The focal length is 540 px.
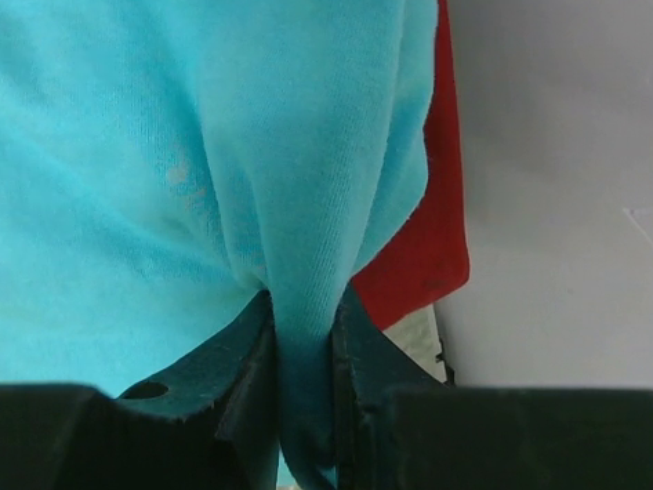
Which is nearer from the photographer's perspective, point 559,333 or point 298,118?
point 298,118

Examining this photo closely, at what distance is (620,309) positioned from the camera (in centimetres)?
27.5

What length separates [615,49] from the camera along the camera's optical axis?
0.22 meters

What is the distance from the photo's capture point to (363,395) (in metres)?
0.07

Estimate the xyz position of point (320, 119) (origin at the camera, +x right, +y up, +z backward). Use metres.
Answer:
(-0.001, 0.027, -0.114)

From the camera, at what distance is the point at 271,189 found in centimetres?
11.9

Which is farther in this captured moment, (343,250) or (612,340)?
(612,340)

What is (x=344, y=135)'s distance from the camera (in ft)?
0.37

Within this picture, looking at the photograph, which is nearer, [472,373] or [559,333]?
[559,333]

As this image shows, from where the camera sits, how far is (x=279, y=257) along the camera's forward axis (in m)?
0.12

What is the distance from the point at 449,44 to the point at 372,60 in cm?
15.3

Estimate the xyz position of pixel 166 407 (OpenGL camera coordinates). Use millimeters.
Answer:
(-19, -19, -65)

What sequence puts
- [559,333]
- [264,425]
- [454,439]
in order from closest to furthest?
[454,439] < [264,425] < [559,333]

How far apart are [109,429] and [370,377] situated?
47mm

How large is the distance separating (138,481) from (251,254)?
8.8 centimetres

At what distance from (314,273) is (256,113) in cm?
3.7

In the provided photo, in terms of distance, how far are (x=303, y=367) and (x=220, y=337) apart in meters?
0.02

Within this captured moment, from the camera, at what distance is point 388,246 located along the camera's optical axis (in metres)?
0.27

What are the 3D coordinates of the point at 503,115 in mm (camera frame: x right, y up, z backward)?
(94, 70, -287)

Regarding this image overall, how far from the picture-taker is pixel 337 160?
0.12 m

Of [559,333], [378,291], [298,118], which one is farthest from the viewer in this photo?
[559,333]

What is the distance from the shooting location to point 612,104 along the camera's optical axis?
22.8cm

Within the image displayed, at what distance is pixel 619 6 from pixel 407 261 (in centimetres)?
14.5
